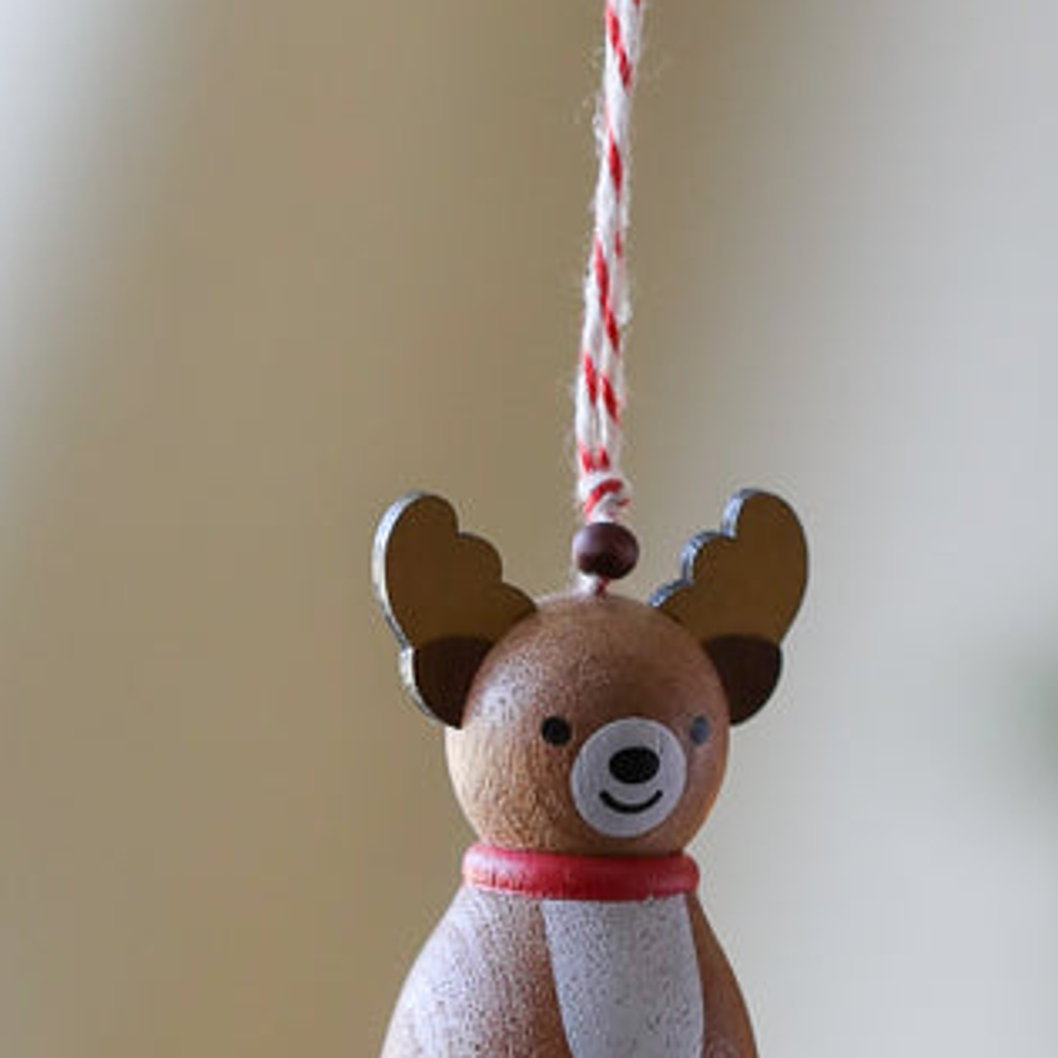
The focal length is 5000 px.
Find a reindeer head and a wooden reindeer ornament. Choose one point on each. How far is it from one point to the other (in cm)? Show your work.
Reindeer head: at (590, 674), depth ~ 40.9 cm
Wooden reindeer ornament: at (580, 868), depth ~ 41.6 cm
Offset in the image plane ~ 1.6 cm
Depth offset = 41.6 - 40.9 = 0.7 cm
Total distance = sqrt(offset in the image plane**2 + depth offset**2) = sqrt(1.6**2 + 0.7**2) = 1.7 cm
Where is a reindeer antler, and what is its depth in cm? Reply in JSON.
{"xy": [440, 600], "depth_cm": 41.2}
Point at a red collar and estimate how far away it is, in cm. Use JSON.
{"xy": [580, 875], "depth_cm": 41.6}
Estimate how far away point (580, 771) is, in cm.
41.0
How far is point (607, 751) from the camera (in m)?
0.410
